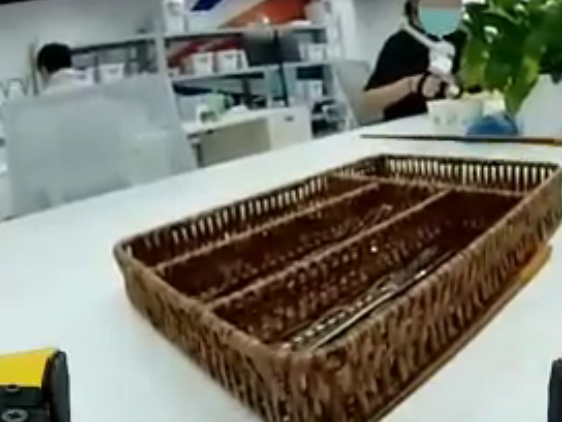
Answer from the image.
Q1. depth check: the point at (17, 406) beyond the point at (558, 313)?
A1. nope

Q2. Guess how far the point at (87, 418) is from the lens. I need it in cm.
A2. Roughly 21.3 centimeters from the viewpoint.

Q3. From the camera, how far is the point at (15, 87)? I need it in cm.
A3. 423.2 centimeters, roughly.

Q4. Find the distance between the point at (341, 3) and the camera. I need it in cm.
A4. Close to 548.4 centimeters.

